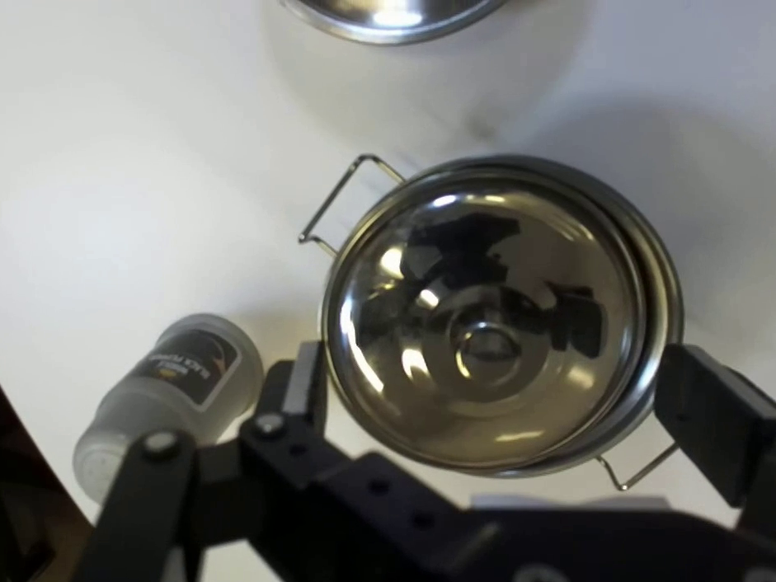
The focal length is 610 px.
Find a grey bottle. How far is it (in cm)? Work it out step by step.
Location: (185, 379)
Edge pixels: (82, 490), (245, 334)
Size in the image = √((245 - 82)² + (490 - 334)²) = 226 px
Real size ≈ 8.0 cm
Distance = focal length × real size / size in the image = 610 × 8.0 / 226 = 21.6 cm
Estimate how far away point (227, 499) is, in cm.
11.0
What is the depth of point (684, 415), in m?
0.15
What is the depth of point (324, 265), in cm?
22.5
